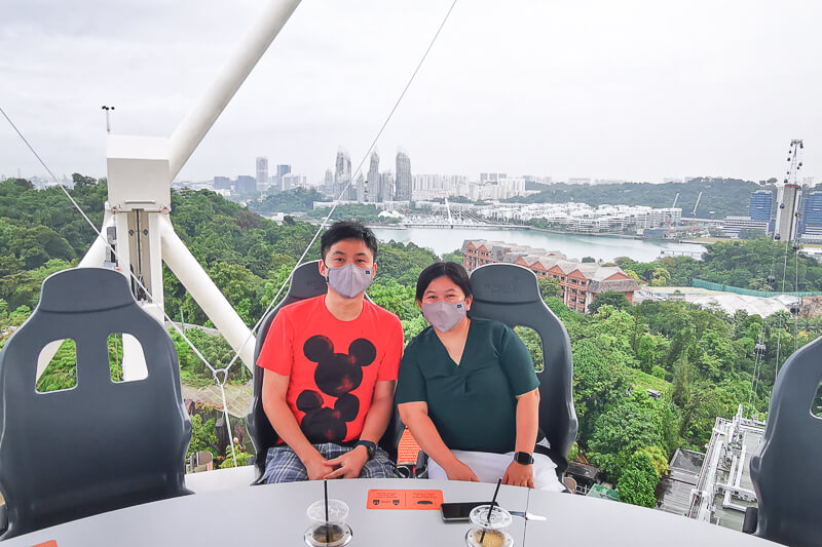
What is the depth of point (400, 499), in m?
1.074
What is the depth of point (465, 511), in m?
1.030
